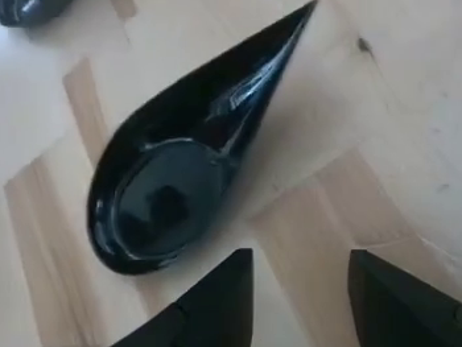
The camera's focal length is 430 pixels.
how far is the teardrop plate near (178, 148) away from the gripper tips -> 1.7 inches
